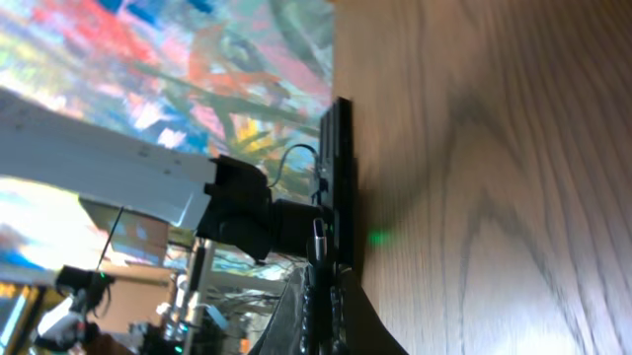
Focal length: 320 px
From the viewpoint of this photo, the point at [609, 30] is 179 mm away.
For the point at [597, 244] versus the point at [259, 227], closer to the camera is the point at [597, 244].
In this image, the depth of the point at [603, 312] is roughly 150 mm.
